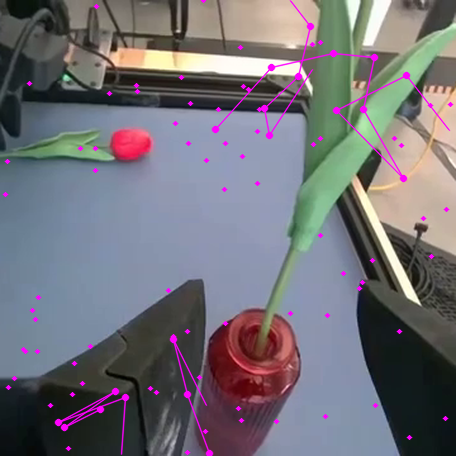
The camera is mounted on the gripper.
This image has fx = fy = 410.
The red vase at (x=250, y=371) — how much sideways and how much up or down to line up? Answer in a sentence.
In the plane at right angles to the fingers, the tool must move to align with the red vase at (x=250, y=371) by 7 mm to the left and 82 mm down.
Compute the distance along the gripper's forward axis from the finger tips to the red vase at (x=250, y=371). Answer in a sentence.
The gripper's remaining advance to be level with the red vase at (x=250, y=371) is 72 mm.
